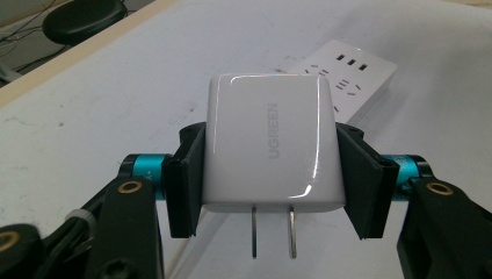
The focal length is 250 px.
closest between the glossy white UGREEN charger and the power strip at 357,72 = glossy white UGREEN charger
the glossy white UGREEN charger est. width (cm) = 5
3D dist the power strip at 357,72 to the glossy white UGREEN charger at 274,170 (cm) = 23
